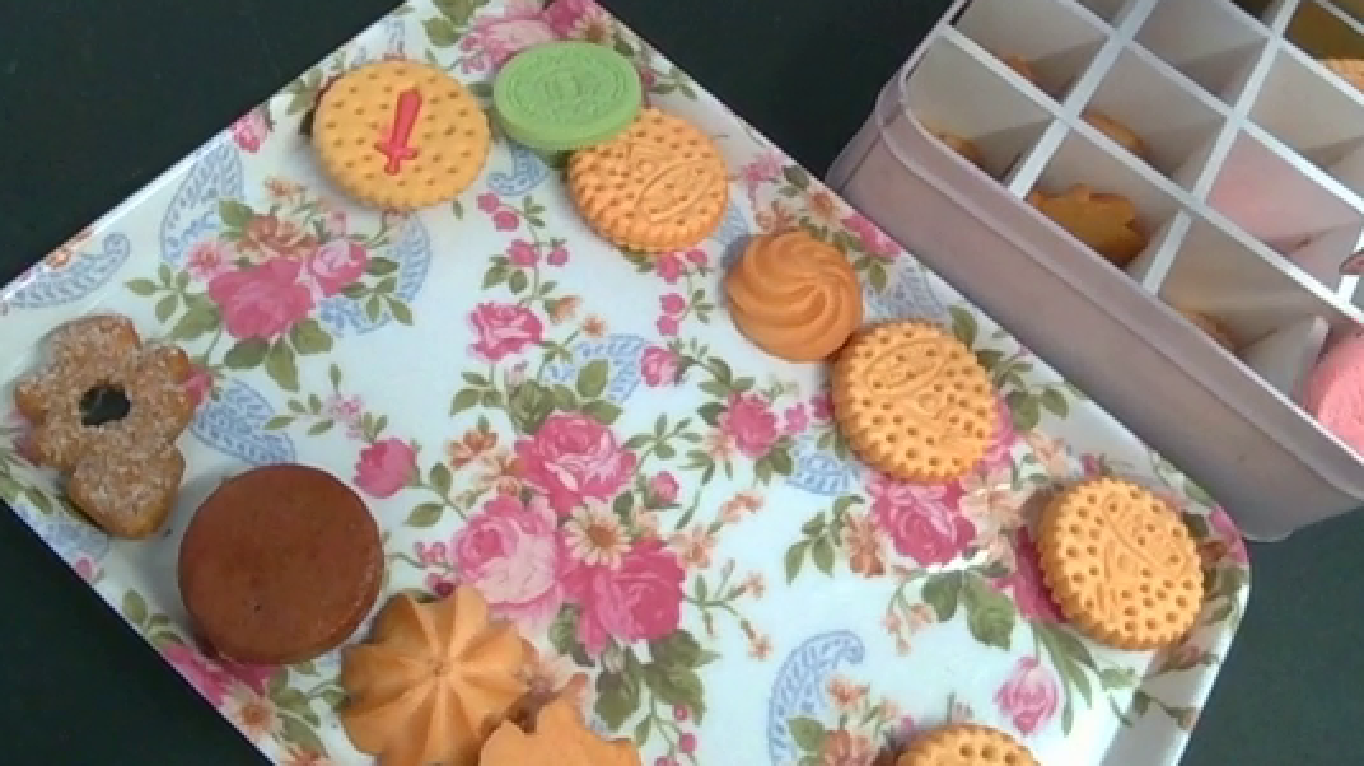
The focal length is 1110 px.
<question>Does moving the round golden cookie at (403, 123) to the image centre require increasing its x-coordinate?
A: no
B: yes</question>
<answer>B</answer>
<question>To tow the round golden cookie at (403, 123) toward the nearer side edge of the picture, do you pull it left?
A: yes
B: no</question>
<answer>A</answer>
